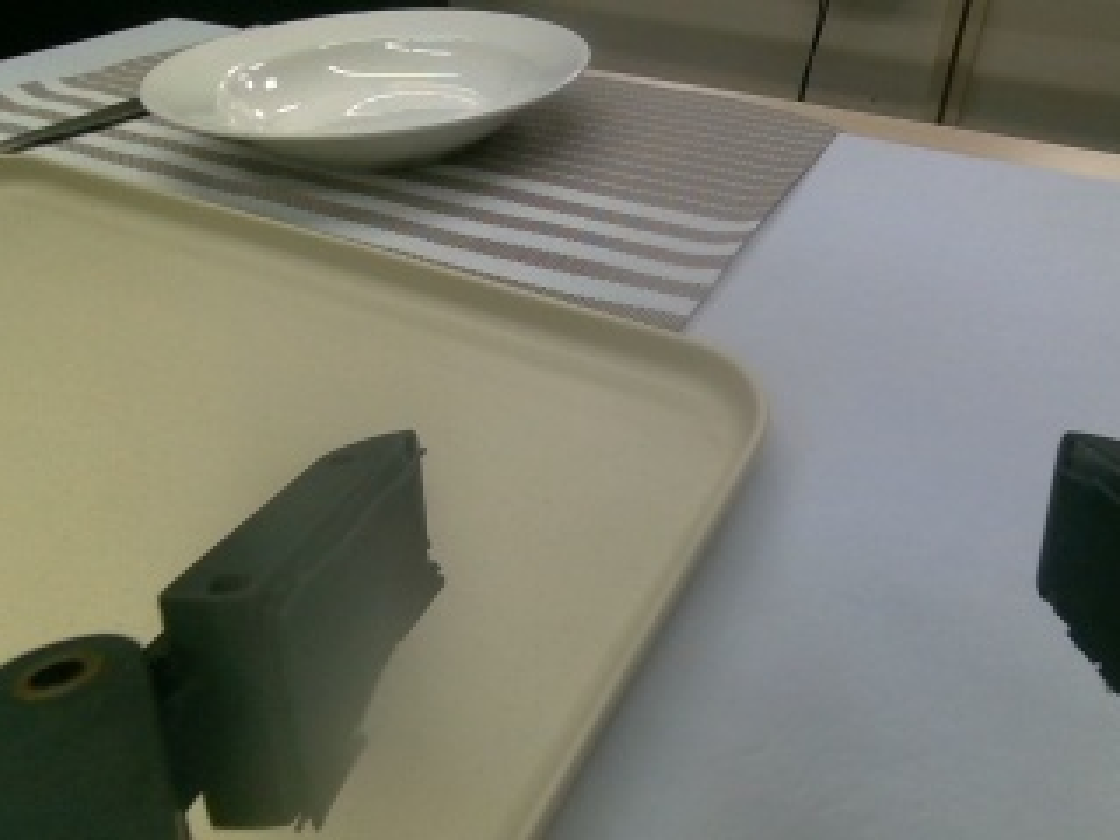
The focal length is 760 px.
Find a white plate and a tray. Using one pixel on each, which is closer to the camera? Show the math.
White plate: at (369, 89), depth ≈ 42.4 cm
Tray: at (173, 341), depth ≈ 24.1 cm
Compare the depths: 24.1 < 42.4
Answer: tray
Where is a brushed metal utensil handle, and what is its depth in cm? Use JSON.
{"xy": [110, 113], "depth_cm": 40.5}
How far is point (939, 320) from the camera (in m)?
0.26
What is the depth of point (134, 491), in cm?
19.2
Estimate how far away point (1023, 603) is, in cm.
17.3
